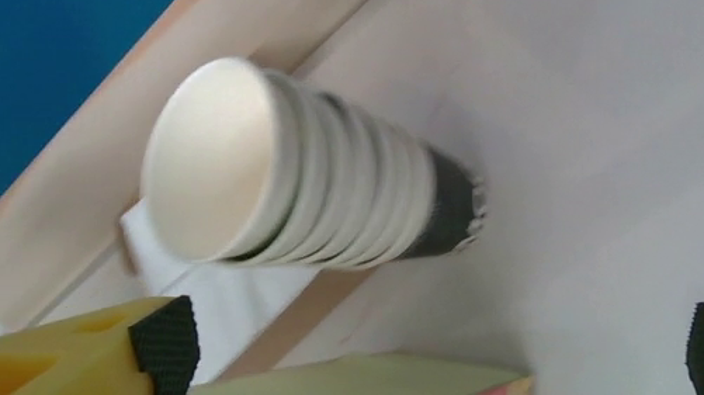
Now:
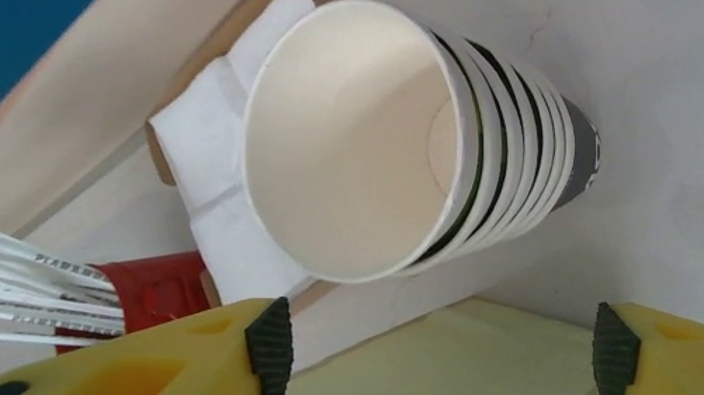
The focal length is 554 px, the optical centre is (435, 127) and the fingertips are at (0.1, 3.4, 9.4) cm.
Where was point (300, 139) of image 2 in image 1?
[195, 176]
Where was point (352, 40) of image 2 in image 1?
[227, 92]
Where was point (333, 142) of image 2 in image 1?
[226, 181]
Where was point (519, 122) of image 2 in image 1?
[351, 148]
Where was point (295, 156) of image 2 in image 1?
[189, 188]
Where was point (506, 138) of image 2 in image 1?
[334, 158]
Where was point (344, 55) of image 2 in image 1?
[226, 106]
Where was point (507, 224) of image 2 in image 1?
[355, 245]
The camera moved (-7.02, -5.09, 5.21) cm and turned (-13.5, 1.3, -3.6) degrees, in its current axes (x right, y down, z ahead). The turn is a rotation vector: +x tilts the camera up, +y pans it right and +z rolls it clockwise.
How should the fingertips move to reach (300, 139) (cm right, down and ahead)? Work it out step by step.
Same point in image 1: (195, 176)
Lens distortion: small
With the camera's turn undone = (195, 176) rotated by (13.5, -1.3, 3.6) degrees = (179, 29)
Shift in x = 179 − 300 = -121 px
Pixels from centre = 179 − 435 = -256 px
Depth = (focal length × move right − pixels from centre × move ahead) ÷ shift = (554 × (-7.02) − (-256) × 5.21) ÷ (-121) = (-3889.08 − (-1333.76)) ÷ (-121) = -2555.32 ÷ (-121) = 21.1 cm
Right of the camera = (x − centre x) × depth ÷ focal length = (300 − 435) × 21.1 ÷ 554 = -5.1 cm
Down from the camera = (y − centre y) × depth ÷ focal length = (139 − 127) × 21.1 ÷ 554 = 0.5 cm
From the fingertips = (right, down, depth) − fingertips = (-5.1, 0.5, 21.1) − (0.1, 3.4, 9.4) = (-5.2, -2.9, 11.7) cm
If I closed now, would that point be between the fingertips? no
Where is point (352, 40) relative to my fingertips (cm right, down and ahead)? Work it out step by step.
Same point in image 1: (227, 92)
Lens distortion: small
With the camera's turn undone = (227, 92) rotated by (13.5, -1.3, 3.6) degrees = (209, -59)
Shift in x = 209 − 352 = -143 px
Pixels from centre = 209 − 435 = -226 px
Depth = (focal length × move right − pixels from centre × move ahead) ÷ shift = (554 × (-7.02) − (-226) × 5.21) ÷ (-143) = (-3889.08 − (-1177.46)) ÷ (-143) = -2711.62 ÷ (-143) = 19.0 cm
Right of the camera = (x − centre x) × depth ÷ focal length = (352 − 435) × 19.0 ÷ 554 = -2.8 cm
Down from the camera = (y − centre y) × depth ÷ focal length = (40 − 127) × 19.0 ÷ 554 = -3.0 cm
From the fingertips = (right, down, depth) − fingertips = (-2.8, -3.0, 19.0) − (0.1, 3.4, 9.4) = (-2.9, -6.4, 9.6) cm
If I closed now, would that point be between the fingertips? no
